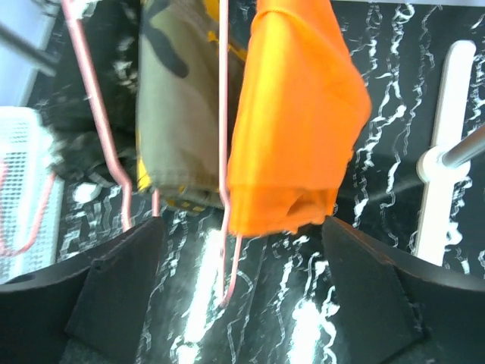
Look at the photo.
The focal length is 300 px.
Where does the orange cloth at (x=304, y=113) sit laterally compared with the fingertips?
A) 5.7 centimeters to the right
B) 5.7 centimeters to the left
Answer: A
How much more forward travel do the fingers need to be level with the orange cloth?
A) 6.8 centimeters
B) 14.7 centimeters
C) 3.1 centimeters
Answer: B
